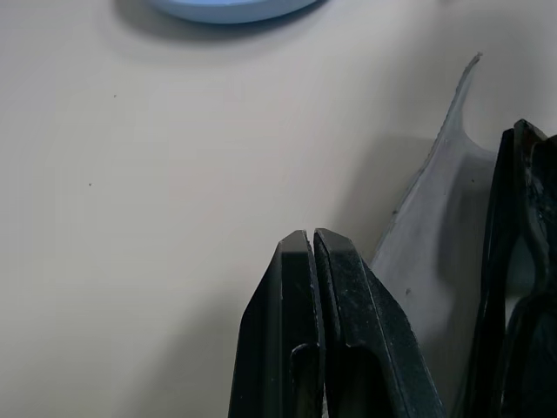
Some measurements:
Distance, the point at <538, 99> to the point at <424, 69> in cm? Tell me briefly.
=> I get 5.9 centimetres.
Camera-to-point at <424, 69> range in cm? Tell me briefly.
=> Around 19.4 centimetres.
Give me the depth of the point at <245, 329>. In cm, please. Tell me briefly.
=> 6.5 centimetres from the camera.
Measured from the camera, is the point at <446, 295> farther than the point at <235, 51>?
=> No
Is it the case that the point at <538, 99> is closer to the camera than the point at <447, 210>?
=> No
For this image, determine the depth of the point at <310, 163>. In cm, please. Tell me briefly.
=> 16.7 centimetres or so.
